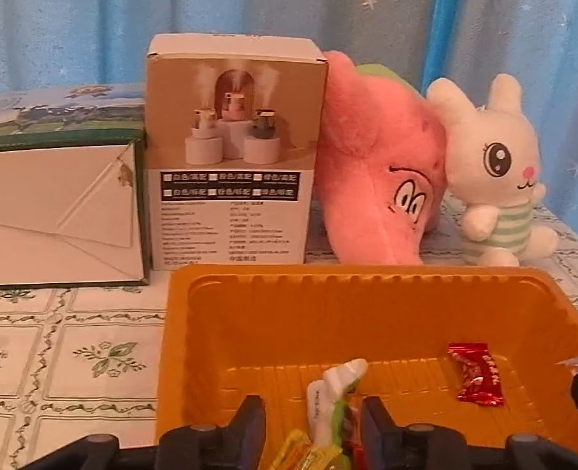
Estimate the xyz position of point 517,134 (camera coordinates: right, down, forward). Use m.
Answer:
(0.203, -0.096, 0.389)

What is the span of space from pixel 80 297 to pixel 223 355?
142mm

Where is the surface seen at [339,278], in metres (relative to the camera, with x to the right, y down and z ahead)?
(0.032, 0.027, 0.301)

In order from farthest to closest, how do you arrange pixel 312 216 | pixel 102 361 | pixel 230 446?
1. pixel 312 216
2. pixel 102 361
3. pixel 230 446

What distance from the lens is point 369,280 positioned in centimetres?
30.4

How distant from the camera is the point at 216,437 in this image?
0.316 feet

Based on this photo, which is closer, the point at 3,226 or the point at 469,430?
the point at 469,430

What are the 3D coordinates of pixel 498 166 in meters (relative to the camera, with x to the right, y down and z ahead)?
(0.178, -0.062, 0.379)

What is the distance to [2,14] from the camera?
0.574 m

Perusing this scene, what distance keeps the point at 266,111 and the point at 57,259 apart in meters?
0.203

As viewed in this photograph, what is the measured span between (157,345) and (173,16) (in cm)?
48.0

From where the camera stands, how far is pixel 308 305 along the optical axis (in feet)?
0.999

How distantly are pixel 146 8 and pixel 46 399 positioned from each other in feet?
1.844

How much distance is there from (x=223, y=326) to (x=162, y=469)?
0.224 m

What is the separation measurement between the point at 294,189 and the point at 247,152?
50mm

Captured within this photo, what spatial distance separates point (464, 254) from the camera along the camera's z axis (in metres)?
0.437

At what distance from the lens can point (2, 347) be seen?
302mm

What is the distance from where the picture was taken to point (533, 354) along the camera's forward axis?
1.019ft

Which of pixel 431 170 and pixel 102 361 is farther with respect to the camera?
pixel 431 170

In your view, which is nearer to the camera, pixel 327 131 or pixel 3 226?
pixel 3 226

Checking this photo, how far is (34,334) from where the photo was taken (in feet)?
1.042

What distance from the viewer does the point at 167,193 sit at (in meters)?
0.371

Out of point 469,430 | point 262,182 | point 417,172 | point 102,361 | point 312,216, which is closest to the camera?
point 469,430
